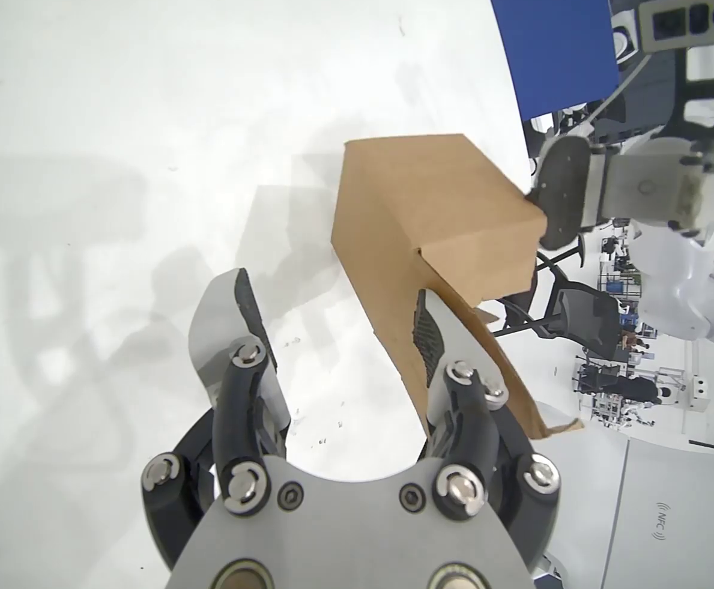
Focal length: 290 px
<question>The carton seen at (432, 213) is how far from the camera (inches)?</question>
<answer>Roughly 5.5 in.</answer>
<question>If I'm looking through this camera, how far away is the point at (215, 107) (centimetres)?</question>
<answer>Roughly 16.1 cm.</answer>
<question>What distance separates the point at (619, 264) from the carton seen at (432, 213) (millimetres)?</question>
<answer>Roughly 8093 mm.</answer>
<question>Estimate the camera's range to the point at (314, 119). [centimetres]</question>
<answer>Roughly 21.1 cm.</answer>
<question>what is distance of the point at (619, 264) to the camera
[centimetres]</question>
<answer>Roughly 598.6 cm.</answer>
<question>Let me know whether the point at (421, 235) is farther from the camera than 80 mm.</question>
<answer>Yes.</answer>
